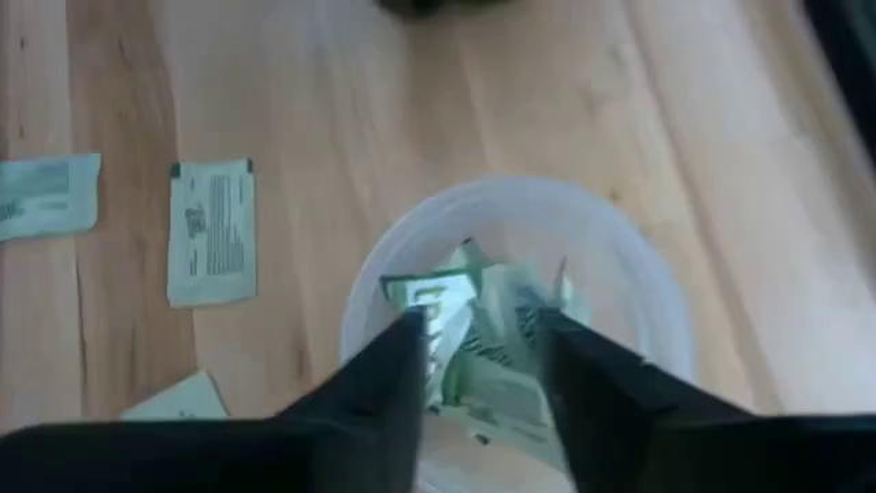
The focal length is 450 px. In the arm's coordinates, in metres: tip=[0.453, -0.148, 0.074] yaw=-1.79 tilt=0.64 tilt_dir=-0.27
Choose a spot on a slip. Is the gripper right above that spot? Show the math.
Slip: pixel (437, 293)
Spot straight below the gripper: (472, 335)
Error right in the picture ≈ -0.012 m
Error up in the picture ≈ 0.012 m
Picture right, in the arm's axes = (cos(yaw), sin(yaw)) = (cos(-1.79), sin(-1.79)) = (-0.217, -0.976)
Picture up, in the arm's axes = (-sin(yaw), cos(yaw)) = (0.976, -0.217)
Move = error right × picture right + error up × picture up = -0.012 × (-0.217, -0.976) + 0.012 × (0.976, -0.217) = (0.014, 0.009) m
New position = tip + move = (0.453, -0.148) + (0.014, 0.009) = (0.467, -0.139) m
Length of the move = √(0.014² + 0.009²) = 0.017 m
Lined up (within 0.02 m)? 0.017 < 0.02, so yes
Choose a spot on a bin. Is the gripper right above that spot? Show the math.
Bin: pixel (643, 296)
Spot straight below the gripper: (472, 335)
Error right in the picture ≈ 0.079 m
Error up in the picture ≈ 0.022 m
Picture right, in the arm's axes = (cos(yaw), sin(yaw)) = (cos(-1.79), sin(-1.79)) = (-0.217, -0.976)
Picture up, in the arm's axes = (-sin(yaw), cos(yaw)) = (0.976, -0.217)
Move = error right × picture right + error up × picture up = 0.079 × (-0.217, -0.976) + 0.022 × (0.976, -0.217) = (0.004, -0.082) m
New position = tip + move = (0.453, -0.148) + (0.004, -0.082) = (0.457, -0.230) m
Length of the move = √(0.004² + (-0.082)²) = 0.082 m
Lined up (within 0.02 m)? 0.082 ≥ 0.02, so no
